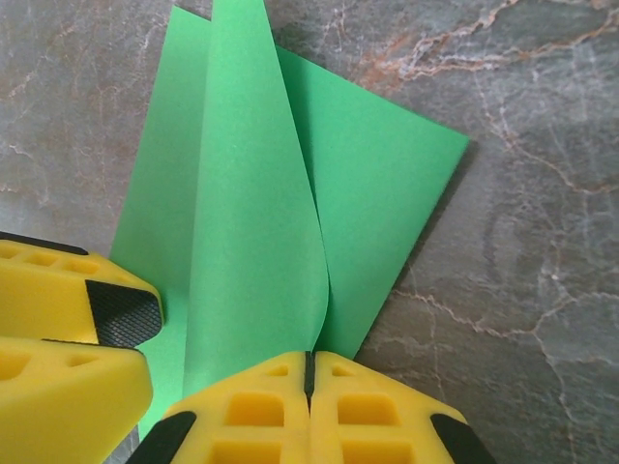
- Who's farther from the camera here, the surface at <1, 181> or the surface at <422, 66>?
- The surface at <1, 181>.
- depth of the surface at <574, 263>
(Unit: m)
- Approximately 0.065 metres.
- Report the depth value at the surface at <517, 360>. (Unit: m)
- Approximately 0.071 metres.
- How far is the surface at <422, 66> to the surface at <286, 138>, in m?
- Approximately 0.033 metres.
